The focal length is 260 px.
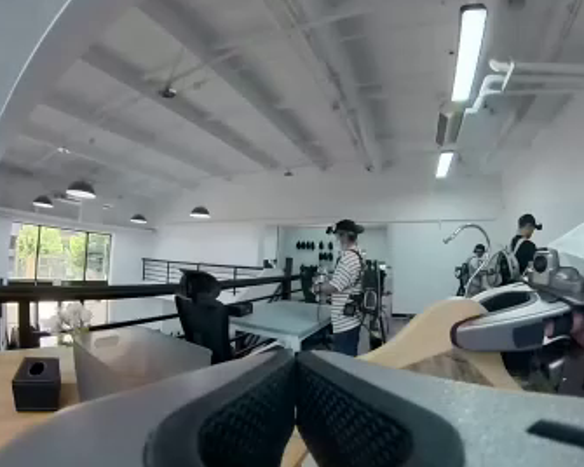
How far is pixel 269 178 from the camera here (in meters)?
6.375

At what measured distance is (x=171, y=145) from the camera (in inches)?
207.32

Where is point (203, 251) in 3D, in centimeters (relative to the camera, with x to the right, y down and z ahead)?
(-217.4, 45.5, 622.6)

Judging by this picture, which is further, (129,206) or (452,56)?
(129,206)

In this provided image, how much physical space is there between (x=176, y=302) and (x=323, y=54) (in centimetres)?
277.6

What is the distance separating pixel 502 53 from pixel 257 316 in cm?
359.1

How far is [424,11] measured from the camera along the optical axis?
1.834 metres

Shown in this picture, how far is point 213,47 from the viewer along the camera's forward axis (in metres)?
2.652

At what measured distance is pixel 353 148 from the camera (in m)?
5.439

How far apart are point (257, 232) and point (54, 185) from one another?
5.409 meters

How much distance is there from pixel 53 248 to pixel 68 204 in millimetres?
1208

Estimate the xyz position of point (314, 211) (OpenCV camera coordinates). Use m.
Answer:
(0.521, -0.501, 5.998)

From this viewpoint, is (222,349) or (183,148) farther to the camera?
(183,148)

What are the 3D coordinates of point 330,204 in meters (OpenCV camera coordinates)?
(0.876, -0.657, 5.939)

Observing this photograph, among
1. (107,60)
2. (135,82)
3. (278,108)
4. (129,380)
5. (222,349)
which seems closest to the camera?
(129,380)

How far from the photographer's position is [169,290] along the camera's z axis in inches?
64.68

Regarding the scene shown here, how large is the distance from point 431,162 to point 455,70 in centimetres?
387.2

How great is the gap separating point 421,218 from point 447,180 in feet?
3.435

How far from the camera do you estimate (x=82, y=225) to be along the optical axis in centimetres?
563.9

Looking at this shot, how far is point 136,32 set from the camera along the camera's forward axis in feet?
7.644

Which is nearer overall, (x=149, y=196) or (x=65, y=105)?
(x=65, y=105)

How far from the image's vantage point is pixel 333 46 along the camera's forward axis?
240.1 centimetres

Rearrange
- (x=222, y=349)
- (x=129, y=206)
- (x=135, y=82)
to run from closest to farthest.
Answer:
(x=222, y=349)
(x=135, y=82)
(x=129, y=206)
